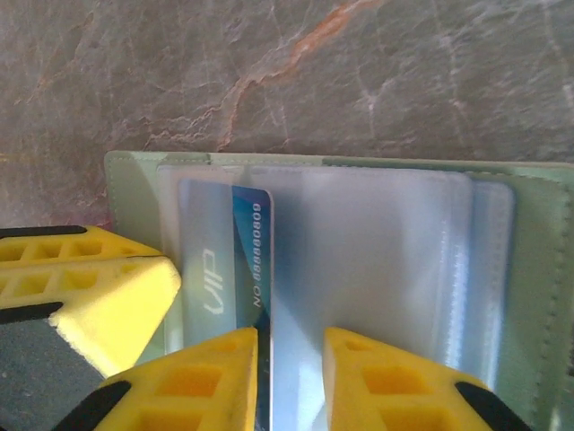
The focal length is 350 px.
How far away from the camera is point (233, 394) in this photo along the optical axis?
0.199 feet

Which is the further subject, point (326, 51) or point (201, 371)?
point (326, 51)

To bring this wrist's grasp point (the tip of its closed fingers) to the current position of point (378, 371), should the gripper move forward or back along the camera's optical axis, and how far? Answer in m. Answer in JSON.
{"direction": "back", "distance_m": 0.023}

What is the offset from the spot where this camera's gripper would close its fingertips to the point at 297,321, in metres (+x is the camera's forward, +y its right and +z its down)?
(0.006, 0.002, -0.004)

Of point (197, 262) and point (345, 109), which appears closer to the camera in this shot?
point (345, 109)

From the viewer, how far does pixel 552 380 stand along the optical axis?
71 millimetres

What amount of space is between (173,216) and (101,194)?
0.071 metres

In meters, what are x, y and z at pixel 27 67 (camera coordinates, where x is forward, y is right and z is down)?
(0.222, -0.168, -0.093)

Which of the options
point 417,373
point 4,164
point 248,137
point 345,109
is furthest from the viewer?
point 4,164

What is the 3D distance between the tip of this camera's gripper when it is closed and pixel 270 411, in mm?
28

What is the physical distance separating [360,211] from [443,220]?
0.019 metres

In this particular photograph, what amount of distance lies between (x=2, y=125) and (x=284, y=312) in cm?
28.0

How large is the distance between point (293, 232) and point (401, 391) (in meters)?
0.047

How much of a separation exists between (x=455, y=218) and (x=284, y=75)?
0.064 metres

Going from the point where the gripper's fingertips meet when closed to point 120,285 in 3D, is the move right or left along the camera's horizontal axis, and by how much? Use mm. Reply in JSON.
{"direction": "left", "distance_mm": 53}

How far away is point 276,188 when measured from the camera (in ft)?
0.330

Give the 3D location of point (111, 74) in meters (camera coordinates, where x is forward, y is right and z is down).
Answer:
(0.164, -0.084, -0.065)

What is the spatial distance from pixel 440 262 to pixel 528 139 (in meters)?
0.031

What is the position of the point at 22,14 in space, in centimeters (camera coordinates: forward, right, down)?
(22.1, -17.0, -12.5)

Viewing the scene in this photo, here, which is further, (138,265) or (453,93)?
(138,265)

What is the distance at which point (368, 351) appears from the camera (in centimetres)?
7.6

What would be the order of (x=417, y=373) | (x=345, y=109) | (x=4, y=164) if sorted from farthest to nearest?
(x=4, y=164)
(x=345, y=109)
(x=417, y=373)

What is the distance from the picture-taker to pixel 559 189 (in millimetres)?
69

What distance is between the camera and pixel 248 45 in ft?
0.373

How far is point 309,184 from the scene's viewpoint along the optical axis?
9.5cm

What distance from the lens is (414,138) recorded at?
85 mm

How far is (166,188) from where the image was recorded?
0.131m
